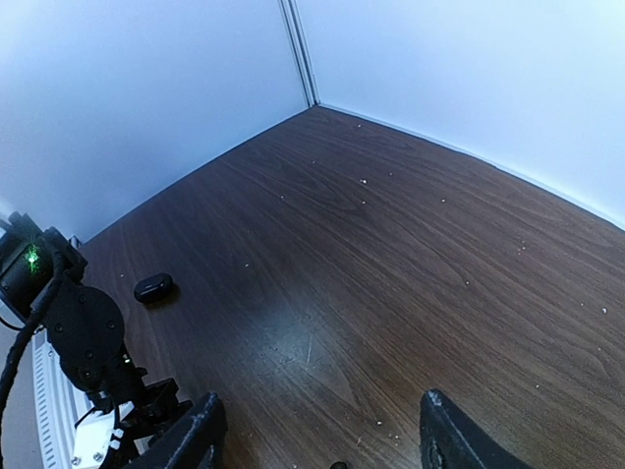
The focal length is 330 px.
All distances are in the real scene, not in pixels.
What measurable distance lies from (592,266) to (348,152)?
46.7cm

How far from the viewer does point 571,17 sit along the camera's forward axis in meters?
0.277

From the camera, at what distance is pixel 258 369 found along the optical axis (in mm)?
346

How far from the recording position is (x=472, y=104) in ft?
1.640

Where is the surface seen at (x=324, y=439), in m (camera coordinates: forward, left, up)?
(0.275, -0.011, -0.195)

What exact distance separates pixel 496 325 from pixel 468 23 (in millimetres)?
445

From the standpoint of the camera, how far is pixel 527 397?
0.249m

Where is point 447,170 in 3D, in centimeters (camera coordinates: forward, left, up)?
(52.4, -22.7, 10.7)

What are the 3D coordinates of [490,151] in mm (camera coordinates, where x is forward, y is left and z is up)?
(519, -314, 145)

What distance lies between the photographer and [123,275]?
0.516 metres

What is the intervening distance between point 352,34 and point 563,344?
678 millimetres

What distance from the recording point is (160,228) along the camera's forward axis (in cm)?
59.2

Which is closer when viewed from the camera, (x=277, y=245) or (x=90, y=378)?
(x=90, y=378)

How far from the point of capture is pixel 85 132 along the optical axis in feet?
1.903

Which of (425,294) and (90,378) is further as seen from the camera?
(425,294)

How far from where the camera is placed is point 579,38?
0.286 metres

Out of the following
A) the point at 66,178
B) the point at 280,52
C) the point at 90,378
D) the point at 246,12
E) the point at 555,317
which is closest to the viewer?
the point at 90,378

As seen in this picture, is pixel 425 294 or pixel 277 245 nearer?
pixel 425 294

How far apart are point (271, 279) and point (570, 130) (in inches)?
19.17

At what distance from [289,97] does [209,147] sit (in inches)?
10.21

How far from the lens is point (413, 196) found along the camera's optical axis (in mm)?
496

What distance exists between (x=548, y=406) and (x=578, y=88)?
1.327ft

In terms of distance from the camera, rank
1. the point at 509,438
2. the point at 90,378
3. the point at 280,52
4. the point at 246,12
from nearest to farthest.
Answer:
the point at 90,378 → the point at 509,438 → the point at 246,12 → the point at 280,52
